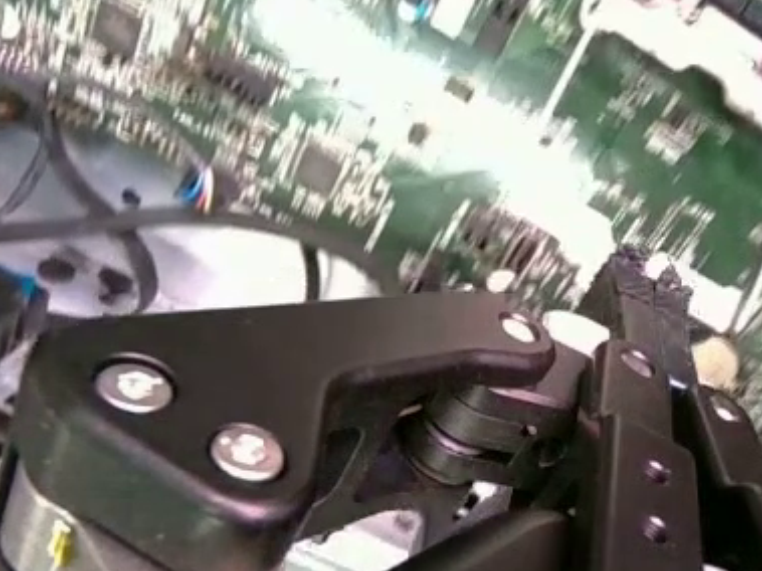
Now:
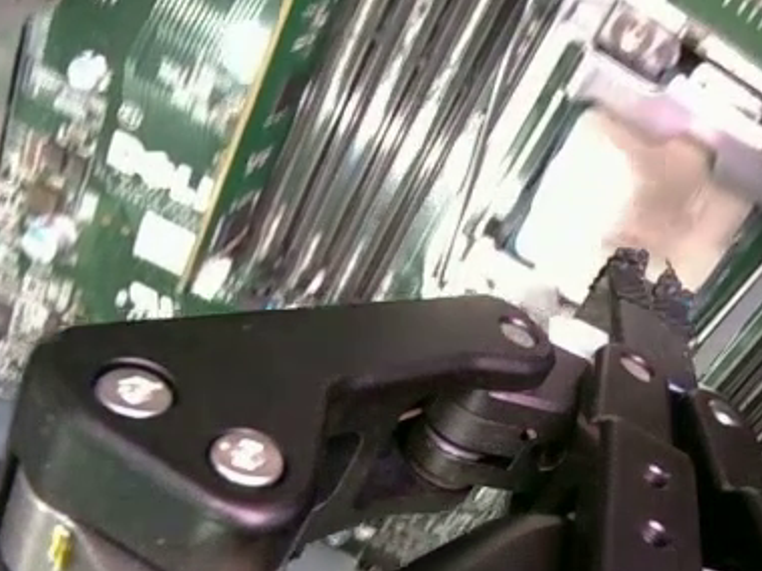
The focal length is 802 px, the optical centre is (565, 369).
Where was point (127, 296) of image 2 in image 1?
[266, 4]
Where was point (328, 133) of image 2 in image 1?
out of view
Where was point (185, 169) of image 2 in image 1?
out of view
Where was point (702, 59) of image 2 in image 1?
out of view
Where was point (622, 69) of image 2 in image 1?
out of view
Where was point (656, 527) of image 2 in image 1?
on the gripper
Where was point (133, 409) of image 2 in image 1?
on the gripper
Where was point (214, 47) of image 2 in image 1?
out of view
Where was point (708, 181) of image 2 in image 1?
out of view
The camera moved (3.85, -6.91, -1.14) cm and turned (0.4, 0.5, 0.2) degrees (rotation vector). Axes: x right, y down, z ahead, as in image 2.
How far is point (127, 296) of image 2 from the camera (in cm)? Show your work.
Same point in image 1: (266, 4)
Lens distortion: small
With the camera's turn undone = (266, 4) rotated by (-0.4, -0.5, -0.2) degrees = (258, 11)
Disparity in y = 11 - 296 = -285 px
Pixels from centre = 11 - 369 = -358 px
Depth = (focal length * move down - pixels from centre * move ahead) / disparity = (802 * (-6.91) - (-358) * (-1.14)) / (-285) = (-5541.82 - 408.12) / (-285) = -5949.94 / (-285) = 20.9 cm
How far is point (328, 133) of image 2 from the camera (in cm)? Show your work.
Same point in image 1: out of view, so can't triangulate
Depth by eye ≈ 17.6 cm
